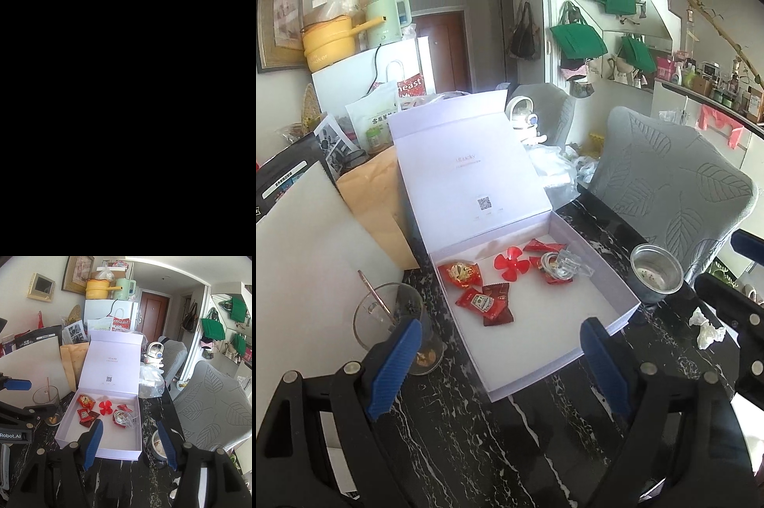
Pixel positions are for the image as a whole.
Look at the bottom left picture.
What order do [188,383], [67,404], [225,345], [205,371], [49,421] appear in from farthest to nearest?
[225,345] → [188,383] → [205,371] → [67,404] → [49,421]

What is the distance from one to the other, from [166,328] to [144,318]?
795 mm

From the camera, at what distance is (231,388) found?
0.359 metres

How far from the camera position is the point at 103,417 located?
38.8cm

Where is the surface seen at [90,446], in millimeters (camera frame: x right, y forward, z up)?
(-28, 78, -48)

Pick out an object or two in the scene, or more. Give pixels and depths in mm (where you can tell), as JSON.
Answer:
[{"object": "ketchup sachet", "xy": [82, 413], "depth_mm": 373}, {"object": "stick", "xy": [48, 388], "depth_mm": 322}, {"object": "small metal cup", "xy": [157, 446]}, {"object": "grey chair", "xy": [214, 407], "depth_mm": 390}, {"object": "red plastic propeller", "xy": [106, 406], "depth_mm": 396}, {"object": "open white gift box", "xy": [68, 430], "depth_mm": 321}]

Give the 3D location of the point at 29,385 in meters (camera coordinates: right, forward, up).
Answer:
(-0.175, 0.165, -0.001)

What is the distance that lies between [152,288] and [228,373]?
313.6cm

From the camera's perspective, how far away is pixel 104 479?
21.6 cm

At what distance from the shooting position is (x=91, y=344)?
490 mm

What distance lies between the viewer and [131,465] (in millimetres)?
259

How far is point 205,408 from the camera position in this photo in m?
0.427

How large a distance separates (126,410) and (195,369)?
0.413 meters

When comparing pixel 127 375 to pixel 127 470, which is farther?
pixel 127 375

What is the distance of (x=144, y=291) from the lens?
3031mm

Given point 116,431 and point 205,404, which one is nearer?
point 116,431

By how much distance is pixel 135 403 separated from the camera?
0.433 meters

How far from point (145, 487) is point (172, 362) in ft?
2.120
